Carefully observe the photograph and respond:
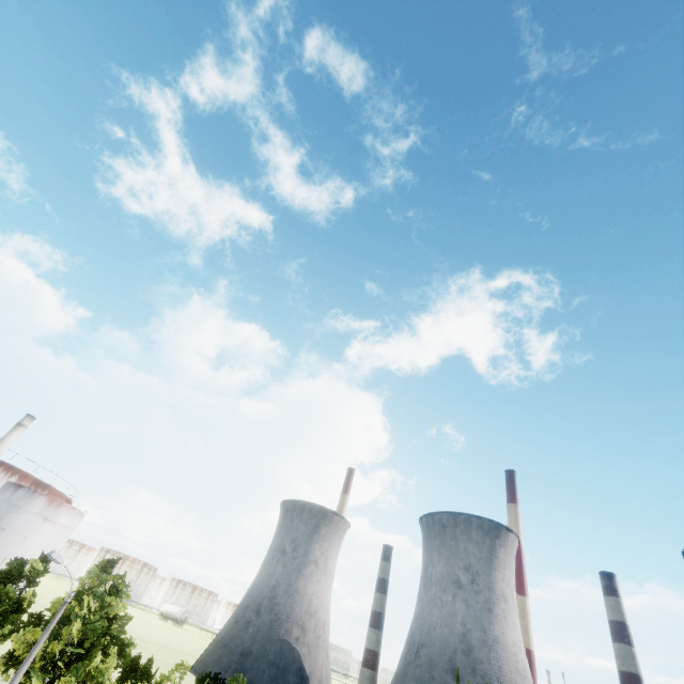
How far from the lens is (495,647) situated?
66.2 m

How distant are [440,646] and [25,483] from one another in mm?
96942

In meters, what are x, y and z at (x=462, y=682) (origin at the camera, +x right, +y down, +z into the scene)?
(21.76, 61.62, 61.91)

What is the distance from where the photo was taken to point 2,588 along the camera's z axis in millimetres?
28219

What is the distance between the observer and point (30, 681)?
19.4 m

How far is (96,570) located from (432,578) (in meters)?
77.6

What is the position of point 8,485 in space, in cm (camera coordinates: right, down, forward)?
(-5261, 2264, 5388)

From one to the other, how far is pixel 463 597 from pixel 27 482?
10099 centimetres

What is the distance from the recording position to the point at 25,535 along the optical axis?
50.7 metres

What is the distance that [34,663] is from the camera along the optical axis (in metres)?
19.2

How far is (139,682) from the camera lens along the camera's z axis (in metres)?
17.7

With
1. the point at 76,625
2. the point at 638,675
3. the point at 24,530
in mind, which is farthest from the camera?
the point at 638,675

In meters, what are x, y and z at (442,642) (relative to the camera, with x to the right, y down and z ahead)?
(20.01, 59.60, 67.75)

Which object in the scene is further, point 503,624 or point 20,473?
point 20,473

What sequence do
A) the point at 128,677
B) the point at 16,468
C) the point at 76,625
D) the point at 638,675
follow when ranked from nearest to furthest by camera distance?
the point at 128,677 → the point at 76,625 → the point at 638,675 → the point at 16,468

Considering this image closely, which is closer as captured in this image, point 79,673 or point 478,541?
point 79,673

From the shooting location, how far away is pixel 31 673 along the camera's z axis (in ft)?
63.1

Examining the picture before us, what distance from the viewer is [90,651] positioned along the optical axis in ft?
67.5

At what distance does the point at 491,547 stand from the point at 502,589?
7828mm

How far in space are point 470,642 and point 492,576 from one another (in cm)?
1379

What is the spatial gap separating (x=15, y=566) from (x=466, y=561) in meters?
79.9

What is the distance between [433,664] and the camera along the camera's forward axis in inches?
2586

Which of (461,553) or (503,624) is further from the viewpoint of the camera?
(461,553)
